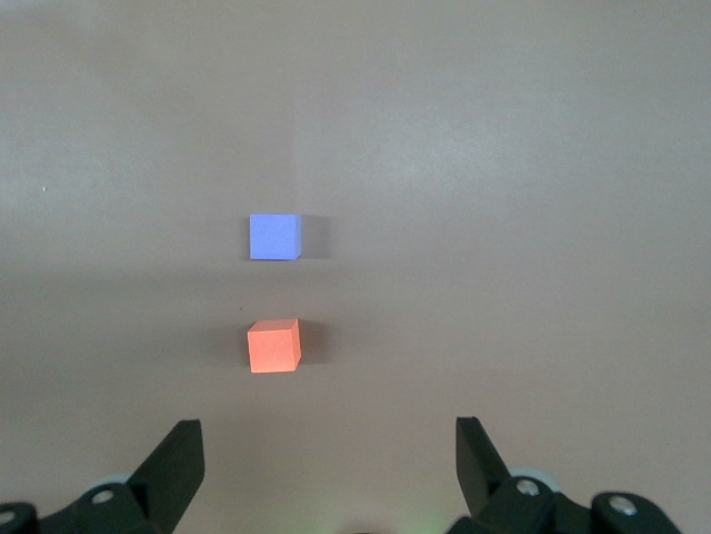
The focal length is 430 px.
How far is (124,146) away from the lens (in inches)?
24.28

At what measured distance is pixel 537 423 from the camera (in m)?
0.669

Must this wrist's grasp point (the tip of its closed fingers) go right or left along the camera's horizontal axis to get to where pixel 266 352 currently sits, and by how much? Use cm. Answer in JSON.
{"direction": "left", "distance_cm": 11.9}

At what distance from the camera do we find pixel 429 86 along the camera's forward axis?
0.593 m

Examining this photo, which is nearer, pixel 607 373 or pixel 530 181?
pixel 530 181

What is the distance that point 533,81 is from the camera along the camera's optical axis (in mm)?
589

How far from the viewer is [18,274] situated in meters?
0.650

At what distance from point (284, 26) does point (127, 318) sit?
488mm

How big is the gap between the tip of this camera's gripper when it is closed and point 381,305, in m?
0.483

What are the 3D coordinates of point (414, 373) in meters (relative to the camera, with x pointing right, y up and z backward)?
(0.087, -0.160, -0.660)

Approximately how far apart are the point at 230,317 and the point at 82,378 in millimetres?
263

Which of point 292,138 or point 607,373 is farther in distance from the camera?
point 607,373

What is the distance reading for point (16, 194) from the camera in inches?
24.82

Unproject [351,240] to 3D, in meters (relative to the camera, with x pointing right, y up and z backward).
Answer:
(-0.010, 0.041, -0.631)

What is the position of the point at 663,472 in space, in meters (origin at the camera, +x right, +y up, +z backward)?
(0.485, -0.323, -0.677)

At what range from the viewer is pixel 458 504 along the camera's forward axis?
69.4 cm

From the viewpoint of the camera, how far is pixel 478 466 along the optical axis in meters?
0.120

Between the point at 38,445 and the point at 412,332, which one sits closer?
the point at 412,332

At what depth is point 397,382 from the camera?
0.664m

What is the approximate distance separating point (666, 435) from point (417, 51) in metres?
0.692

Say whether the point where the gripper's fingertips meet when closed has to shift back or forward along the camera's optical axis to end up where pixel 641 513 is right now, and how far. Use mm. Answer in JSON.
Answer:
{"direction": "back", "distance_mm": 73}

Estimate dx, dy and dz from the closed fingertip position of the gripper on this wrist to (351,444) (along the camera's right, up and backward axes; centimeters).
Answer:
(0.0, -22.0, -51.9)

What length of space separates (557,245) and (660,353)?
23.5 centimetres

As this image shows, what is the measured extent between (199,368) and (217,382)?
1.36 inches

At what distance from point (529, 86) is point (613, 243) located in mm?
256
